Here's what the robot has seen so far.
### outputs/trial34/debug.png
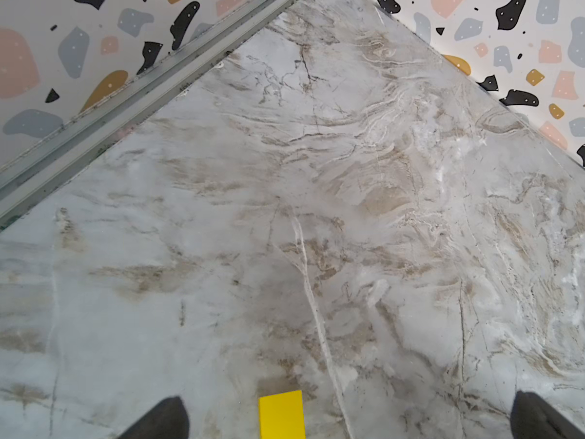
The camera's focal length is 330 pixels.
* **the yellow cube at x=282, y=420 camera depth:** 22.8 cm
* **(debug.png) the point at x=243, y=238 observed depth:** 29.2 cm
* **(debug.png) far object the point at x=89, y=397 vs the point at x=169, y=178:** the point at x=169, y=178
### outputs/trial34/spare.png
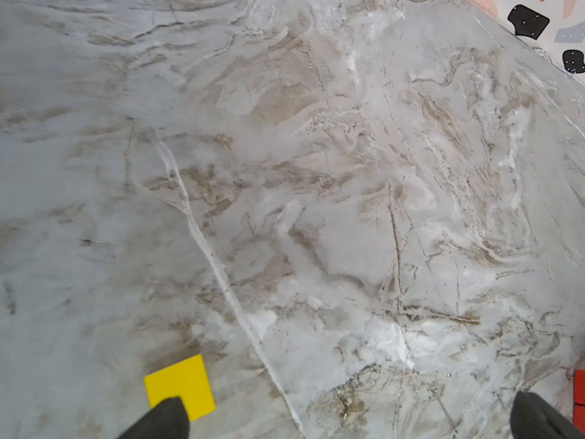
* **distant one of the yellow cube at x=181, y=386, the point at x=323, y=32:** the point at x=323, y=32
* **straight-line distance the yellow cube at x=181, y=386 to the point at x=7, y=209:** 13.6 cm
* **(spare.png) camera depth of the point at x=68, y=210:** 22.6 cm
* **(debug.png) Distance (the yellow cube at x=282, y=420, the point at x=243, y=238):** 13.4 cm
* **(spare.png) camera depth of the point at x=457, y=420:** 23.5 cm
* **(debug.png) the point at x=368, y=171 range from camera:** 34.6 cm
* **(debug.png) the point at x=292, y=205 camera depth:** 31.3 cm
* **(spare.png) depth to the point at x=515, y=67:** 38.5 cm
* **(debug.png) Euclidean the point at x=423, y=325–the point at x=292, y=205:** 16.0 cm
